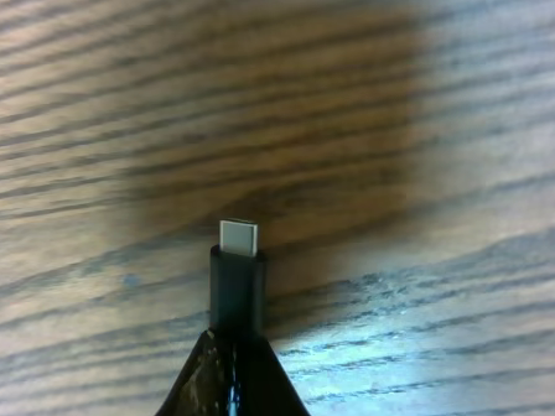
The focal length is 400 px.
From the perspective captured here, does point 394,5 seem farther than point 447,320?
No

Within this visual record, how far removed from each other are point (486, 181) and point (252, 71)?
0.050 meters

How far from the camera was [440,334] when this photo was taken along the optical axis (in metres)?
0.093

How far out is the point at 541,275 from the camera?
8.6 cm

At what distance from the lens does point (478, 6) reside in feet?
0.230

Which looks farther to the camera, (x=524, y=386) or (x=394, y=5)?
(x=524, y=386)

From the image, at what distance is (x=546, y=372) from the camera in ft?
0.306

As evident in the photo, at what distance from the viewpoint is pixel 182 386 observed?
0.219 feet

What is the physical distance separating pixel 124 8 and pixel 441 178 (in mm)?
70

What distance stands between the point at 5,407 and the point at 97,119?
0.333 ft

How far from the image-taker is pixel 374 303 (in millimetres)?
92

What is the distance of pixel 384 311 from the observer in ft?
0.304

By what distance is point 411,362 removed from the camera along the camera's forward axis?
9.6 cm

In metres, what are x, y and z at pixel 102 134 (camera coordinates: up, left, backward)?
(0.016, 0.038, -0.085)

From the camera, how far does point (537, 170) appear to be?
0.078 metres

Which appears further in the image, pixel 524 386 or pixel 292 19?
pixel 524 386

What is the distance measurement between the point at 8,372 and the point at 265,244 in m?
0.092

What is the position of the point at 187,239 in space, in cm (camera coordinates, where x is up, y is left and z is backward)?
(-0.7, 2.1, -9.2)

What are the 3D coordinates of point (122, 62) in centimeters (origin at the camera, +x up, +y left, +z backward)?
(3.0, 3.2, -7.9)
